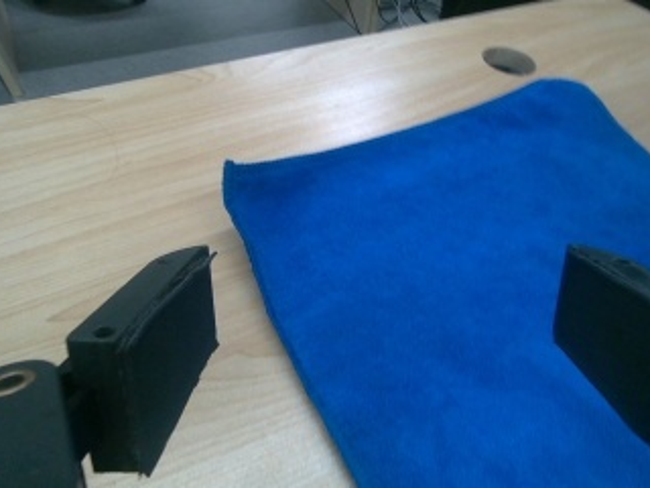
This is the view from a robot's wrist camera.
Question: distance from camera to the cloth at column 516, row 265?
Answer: about 9.5 inches

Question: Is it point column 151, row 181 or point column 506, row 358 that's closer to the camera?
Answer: point column 506, row 358

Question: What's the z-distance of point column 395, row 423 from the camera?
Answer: about 7.2 inches

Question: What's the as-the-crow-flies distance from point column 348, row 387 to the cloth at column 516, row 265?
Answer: about 4.7 inches

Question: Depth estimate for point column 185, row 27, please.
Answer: about 60.6 inches

